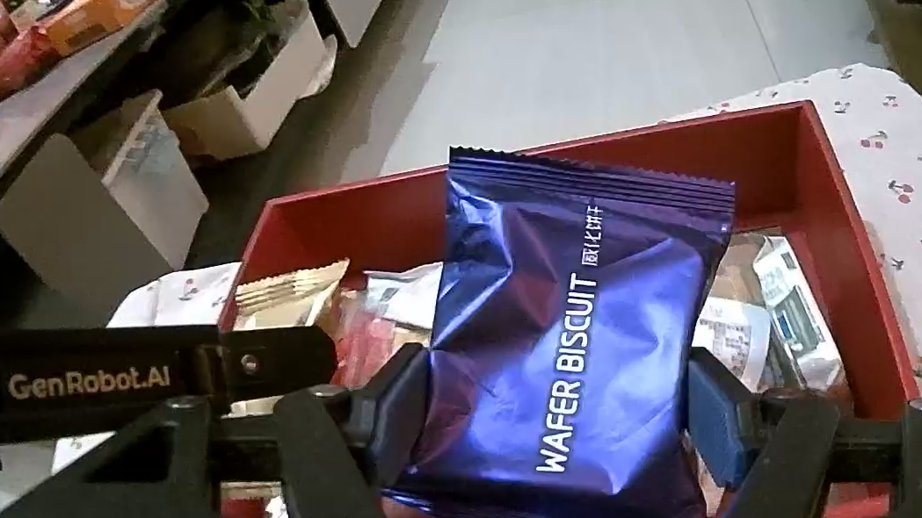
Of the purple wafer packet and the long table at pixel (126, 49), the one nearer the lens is the purple wafer packet.
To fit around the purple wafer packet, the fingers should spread 2.2 inches.
